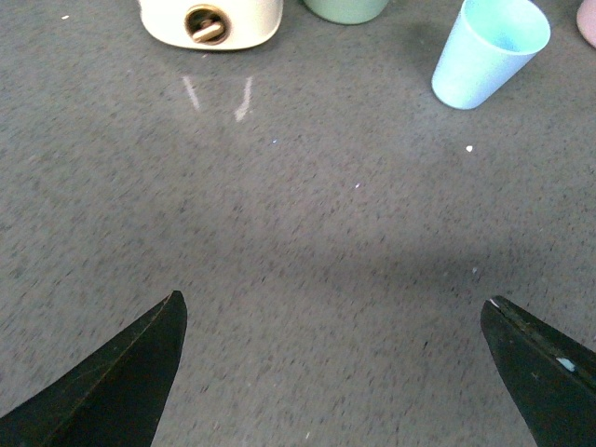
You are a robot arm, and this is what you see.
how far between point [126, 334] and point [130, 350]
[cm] around 0.6 cm
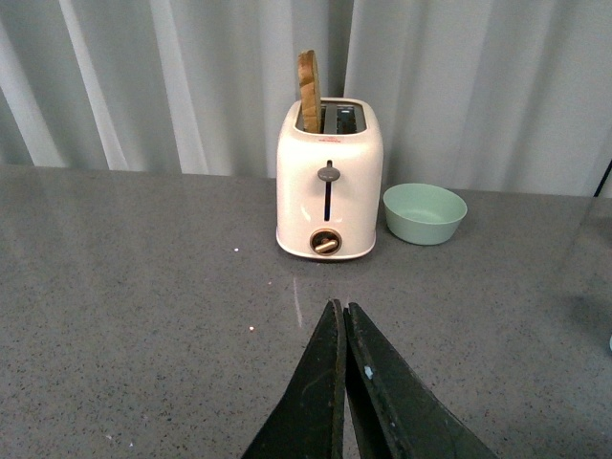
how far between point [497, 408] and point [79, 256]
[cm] around 53.0 cm
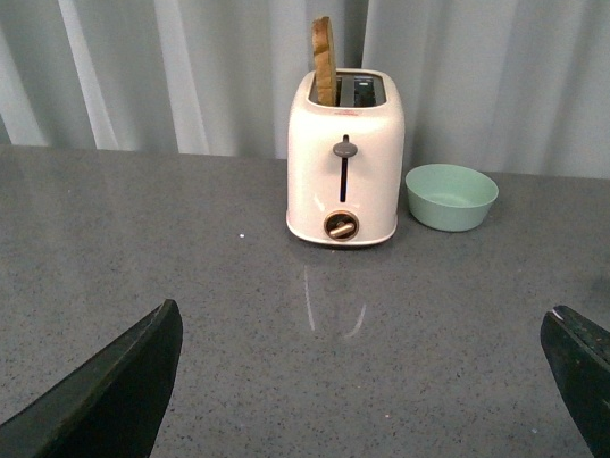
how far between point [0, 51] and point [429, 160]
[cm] around 70.9 cm
